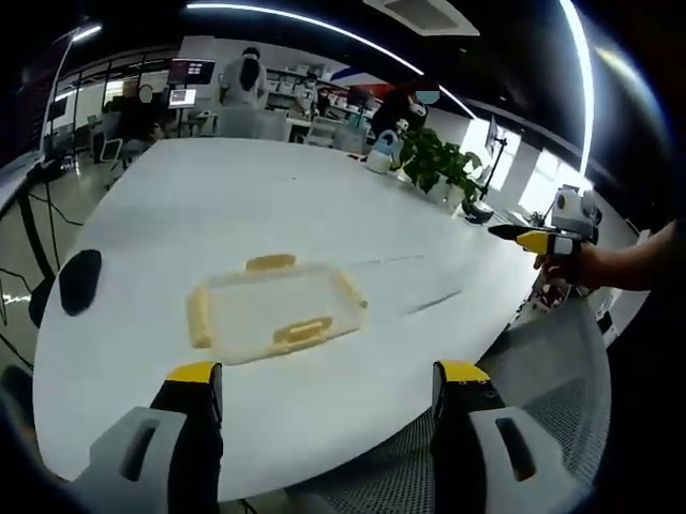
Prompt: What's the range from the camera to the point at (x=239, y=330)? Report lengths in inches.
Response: approximately 8.1 in

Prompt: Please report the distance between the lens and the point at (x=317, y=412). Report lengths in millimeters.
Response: approximately 163 mm

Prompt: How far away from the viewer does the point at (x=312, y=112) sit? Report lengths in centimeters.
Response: approximately 376.7 cm

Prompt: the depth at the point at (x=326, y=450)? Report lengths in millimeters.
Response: approximately 136 mm

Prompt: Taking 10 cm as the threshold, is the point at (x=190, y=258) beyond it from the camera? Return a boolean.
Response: true

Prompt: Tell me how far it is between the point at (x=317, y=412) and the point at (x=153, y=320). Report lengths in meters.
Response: approximately 0.187 m

